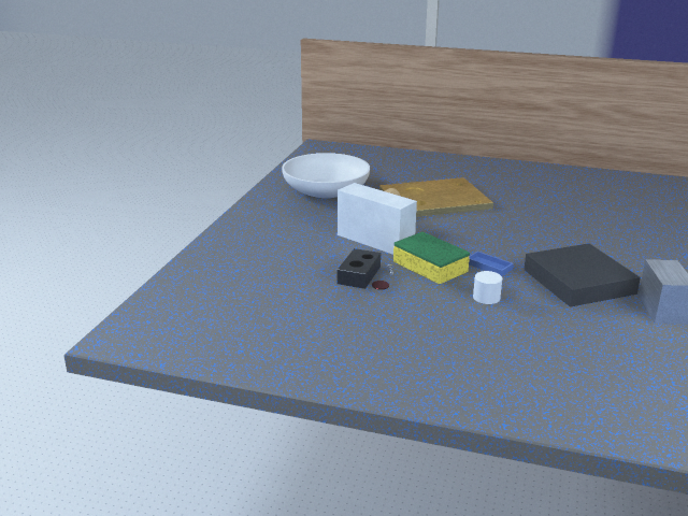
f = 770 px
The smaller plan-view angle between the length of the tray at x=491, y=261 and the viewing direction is 49 deg.
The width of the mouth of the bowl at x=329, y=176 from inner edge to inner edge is 15.9cm.
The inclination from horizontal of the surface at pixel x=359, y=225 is 90 deg.
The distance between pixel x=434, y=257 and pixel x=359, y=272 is 11.7cm.
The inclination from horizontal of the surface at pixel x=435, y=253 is 0 deg.
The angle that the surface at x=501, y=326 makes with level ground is 0 deg.
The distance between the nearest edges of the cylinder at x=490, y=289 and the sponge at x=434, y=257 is 5.1cm.
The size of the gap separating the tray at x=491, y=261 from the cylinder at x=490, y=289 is 5.6cm.
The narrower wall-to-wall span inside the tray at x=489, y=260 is 2.8cm.
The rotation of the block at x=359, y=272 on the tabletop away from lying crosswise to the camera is 71 deg.
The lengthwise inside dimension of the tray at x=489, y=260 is 6.0cm.
